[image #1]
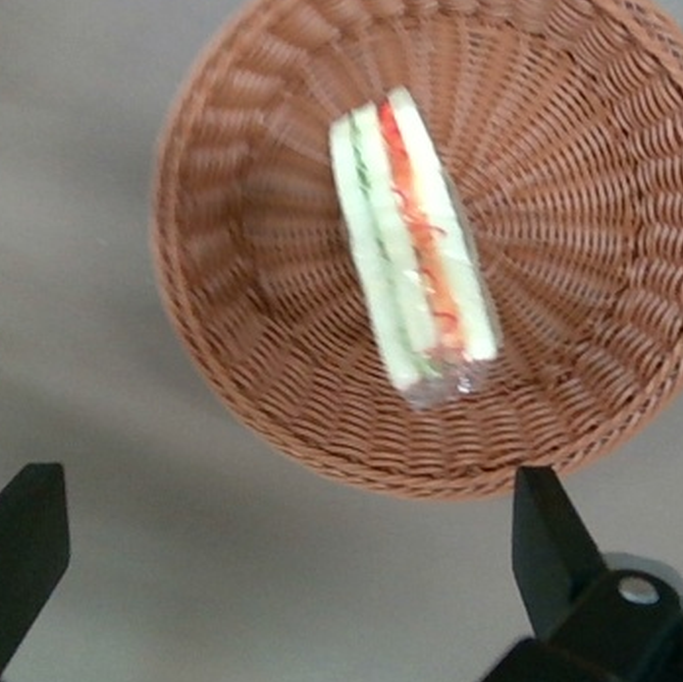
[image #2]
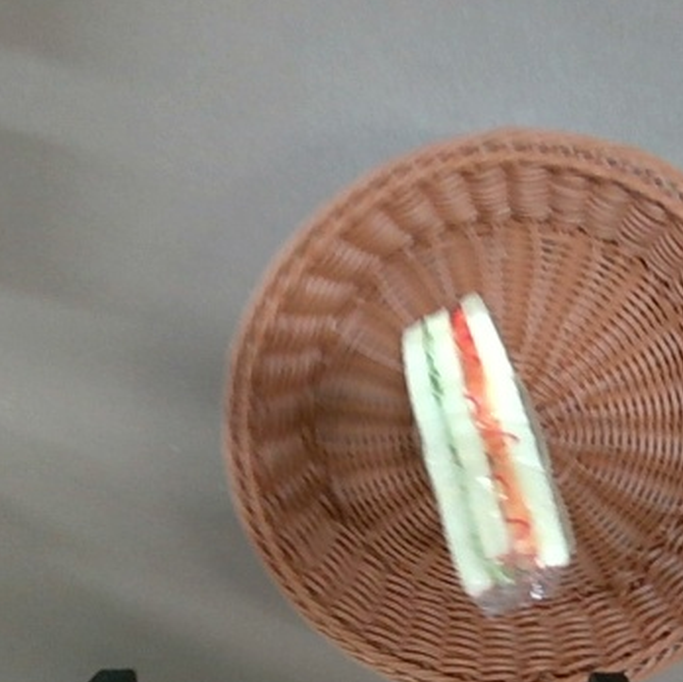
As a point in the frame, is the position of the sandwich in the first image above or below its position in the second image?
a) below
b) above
b

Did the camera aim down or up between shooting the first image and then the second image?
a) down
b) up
b

